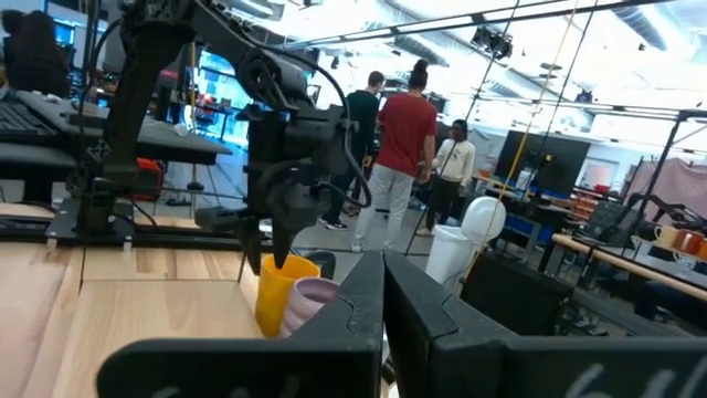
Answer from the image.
Seen from the camera, point column 497, row 274 lies further off than point column 330, row 364 by about 2.25 metres.
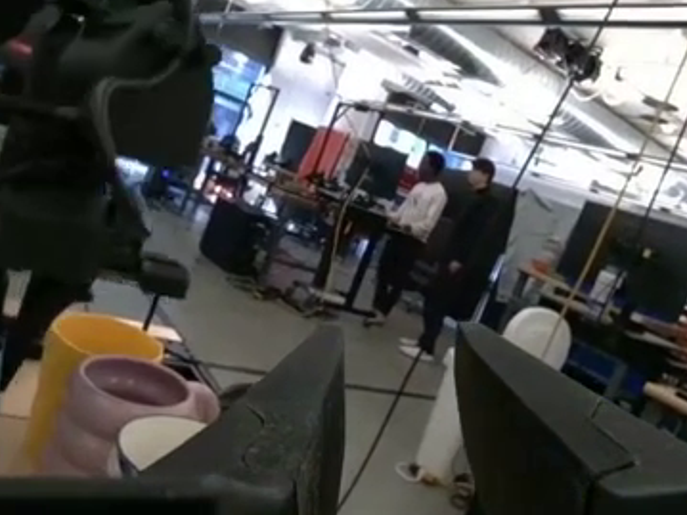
Seen from the camera, point column 219, row 31 lies further off than point column 175, row 401 by about 5.04 metres.
